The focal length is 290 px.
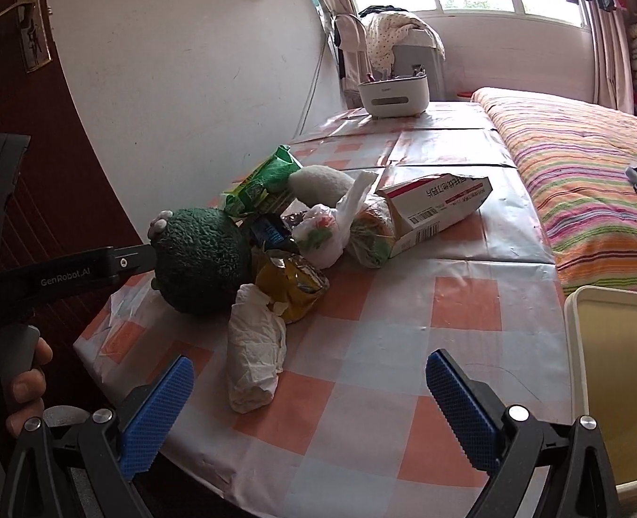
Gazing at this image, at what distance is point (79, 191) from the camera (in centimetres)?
32.3

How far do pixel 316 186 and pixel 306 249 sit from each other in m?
0.112

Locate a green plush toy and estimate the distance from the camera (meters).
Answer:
(203, 260), 0.237 meters

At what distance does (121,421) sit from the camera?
5.9cm

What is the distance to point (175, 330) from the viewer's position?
0.879ft

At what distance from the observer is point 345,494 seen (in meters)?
0.120

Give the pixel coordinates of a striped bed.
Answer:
(592, 163)

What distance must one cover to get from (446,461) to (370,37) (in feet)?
7.316

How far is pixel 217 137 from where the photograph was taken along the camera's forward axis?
79.6 centimetres

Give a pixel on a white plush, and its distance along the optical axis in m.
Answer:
(321, 182), 0.309 m

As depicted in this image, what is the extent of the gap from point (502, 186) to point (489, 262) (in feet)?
0.571

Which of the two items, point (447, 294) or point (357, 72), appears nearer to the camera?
point (447, 294)

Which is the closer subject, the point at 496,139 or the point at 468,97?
the point at 496,139

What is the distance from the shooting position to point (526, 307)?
18.3cm

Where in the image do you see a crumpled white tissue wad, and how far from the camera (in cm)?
[255, 345], 19.1 cm

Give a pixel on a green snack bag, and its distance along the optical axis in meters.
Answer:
(265, 180), 0.281 meters

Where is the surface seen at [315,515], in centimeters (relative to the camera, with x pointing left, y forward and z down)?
(0.0, 11.2, 13.9)

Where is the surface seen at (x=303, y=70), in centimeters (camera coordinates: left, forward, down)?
(6.3, 117.1, -90.2)

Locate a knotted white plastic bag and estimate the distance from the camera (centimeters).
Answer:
(321, 229), 21.7 centimeters

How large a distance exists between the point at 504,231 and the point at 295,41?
4.386ft

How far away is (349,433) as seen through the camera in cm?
15.2

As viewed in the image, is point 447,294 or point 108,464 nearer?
point 108,464

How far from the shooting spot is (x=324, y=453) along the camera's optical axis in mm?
144
